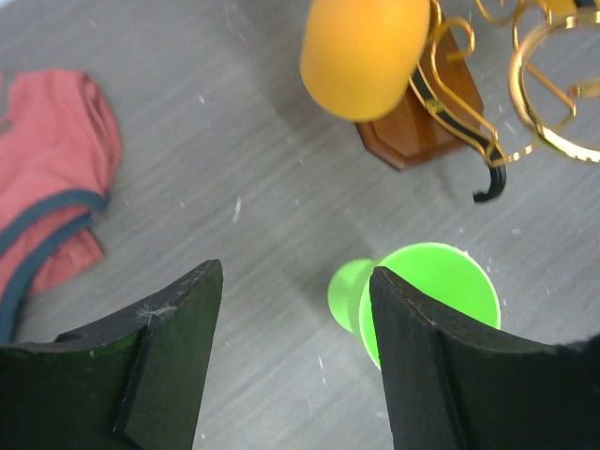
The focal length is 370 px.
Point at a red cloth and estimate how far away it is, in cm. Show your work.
Position in the image: (59, 141)
Edge pixels: (60, 69), (60, 282)
Size in the image = 282 − 69 = 213 px
Physical size ≈ 20.7 cm
Distance = focal length × physical size ÷ size in the image = 370 × 20.7 ÷ 213 = 36.0 cm
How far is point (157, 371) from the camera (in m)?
0.083
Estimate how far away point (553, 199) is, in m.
0.396
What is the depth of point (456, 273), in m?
0.223
